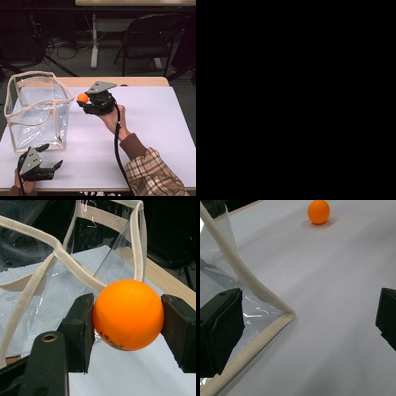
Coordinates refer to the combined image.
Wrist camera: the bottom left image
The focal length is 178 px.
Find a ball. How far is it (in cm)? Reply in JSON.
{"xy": [128, 315], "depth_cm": 7.3}
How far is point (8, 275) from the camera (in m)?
0.399
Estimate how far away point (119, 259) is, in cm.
23.6
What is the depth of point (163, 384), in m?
0.269
